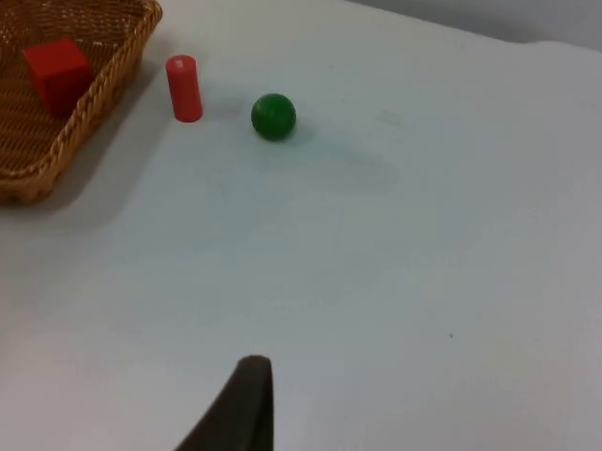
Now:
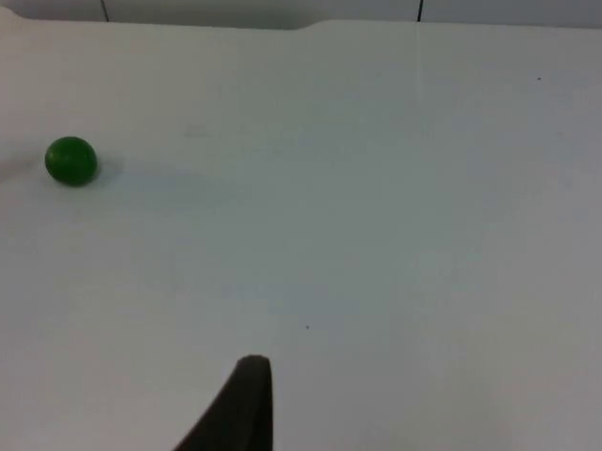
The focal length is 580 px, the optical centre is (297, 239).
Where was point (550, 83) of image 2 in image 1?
out of view
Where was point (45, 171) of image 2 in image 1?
[249, 120]
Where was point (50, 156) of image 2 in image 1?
[257, 107]
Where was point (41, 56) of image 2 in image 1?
[270, 17]
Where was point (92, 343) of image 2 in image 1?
[250, 281]
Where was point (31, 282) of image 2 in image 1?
[213, 212]
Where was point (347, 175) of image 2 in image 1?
[533, 198]
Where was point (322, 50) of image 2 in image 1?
[540, 68]
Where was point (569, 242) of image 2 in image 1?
out of view
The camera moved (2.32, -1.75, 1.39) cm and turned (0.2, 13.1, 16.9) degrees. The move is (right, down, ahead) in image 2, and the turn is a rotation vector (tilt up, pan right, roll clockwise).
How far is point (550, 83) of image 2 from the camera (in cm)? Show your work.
Same point in image 1: out of view, so can't triangulate
Estimated depth ≈ 64.9 cm
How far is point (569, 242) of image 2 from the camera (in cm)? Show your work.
Same point in image 1: out of view, so can't triangulate
Estimated depth ≈ 50.3 cm
